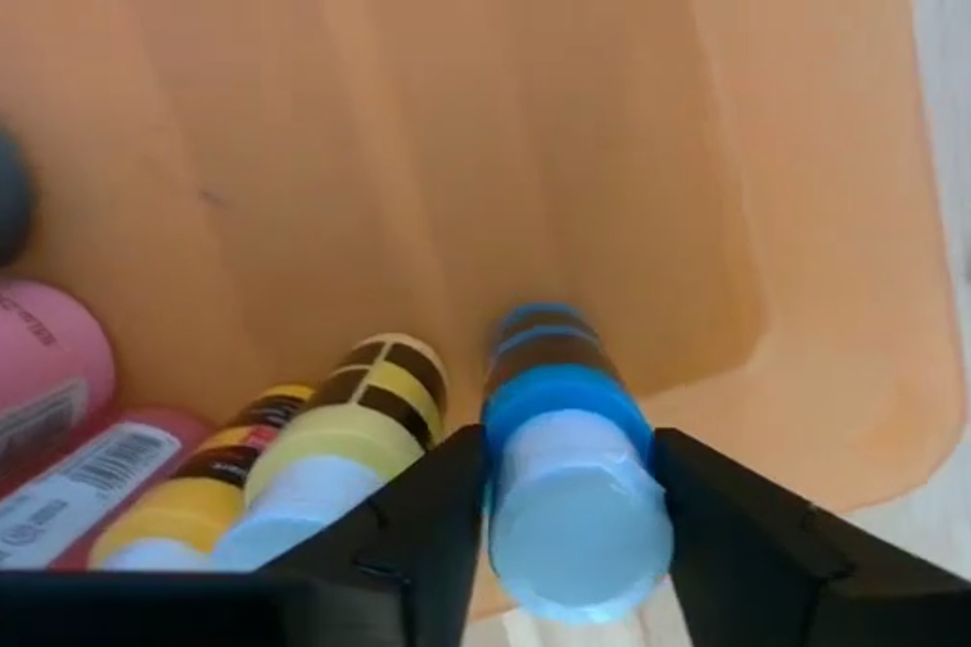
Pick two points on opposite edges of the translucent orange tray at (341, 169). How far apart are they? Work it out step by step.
Real span ≈ 26.4 cm
Edges: (31, 253), (943, 253)
Span in the image = 943 - 31 = 912 px
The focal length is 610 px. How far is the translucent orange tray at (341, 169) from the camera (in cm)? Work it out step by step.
Distance from the camera = focal length × real span / span in the image = 610 × 26.4 / 912 = 17.7 cm
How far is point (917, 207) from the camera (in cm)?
17.6
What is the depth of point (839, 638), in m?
0.056
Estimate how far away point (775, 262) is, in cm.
17.9
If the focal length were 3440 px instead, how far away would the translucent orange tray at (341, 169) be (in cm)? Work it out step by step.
Distance from the camera = focal length × real span / span in the image = 3440 × 26.4 / 912 = 99.6 cm
